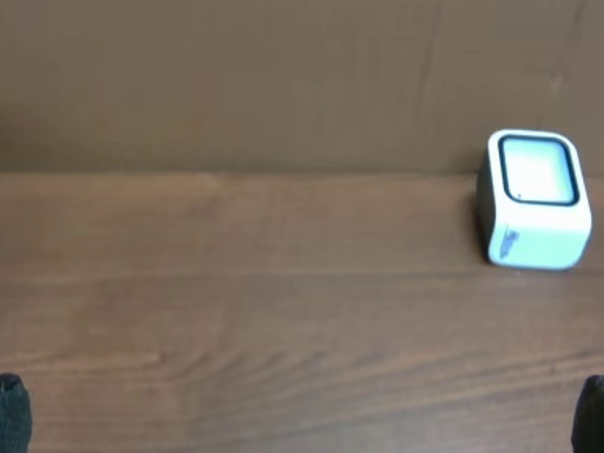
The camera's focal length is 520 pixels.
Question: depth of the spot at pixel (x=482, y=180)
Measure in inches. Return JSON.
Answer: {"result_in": 21.7}

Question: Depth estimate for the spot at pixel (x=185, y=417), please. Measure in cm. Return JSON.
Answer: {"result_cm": 38.6}

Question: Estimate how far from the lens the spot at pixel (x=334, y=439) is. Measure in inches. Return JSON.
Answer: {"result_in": 14.8}

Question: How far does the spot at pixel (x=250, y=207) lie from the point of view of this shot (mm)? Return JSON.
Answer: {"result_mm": 577}

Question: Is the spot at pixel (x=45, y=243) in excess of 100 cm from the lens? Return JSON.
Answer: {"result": false}

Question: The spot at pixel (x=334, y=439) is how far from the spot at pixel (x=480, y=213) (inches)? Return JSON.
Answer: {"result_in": 11.7}

